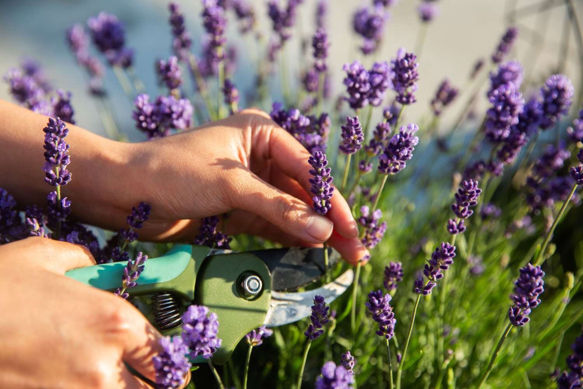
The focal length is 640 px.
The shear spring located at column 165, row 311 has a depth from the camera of 33.9 cm.
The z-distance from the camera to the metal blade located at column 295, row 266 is 37.9 cm.
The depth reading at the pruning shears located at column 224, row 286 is 34.8 cm.
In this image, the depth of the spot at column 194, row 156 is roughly 36.4 cm.
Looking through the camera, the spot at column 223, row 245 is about 37.2 cm away.
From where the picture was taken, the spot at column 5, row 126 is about 38.2 cm away.
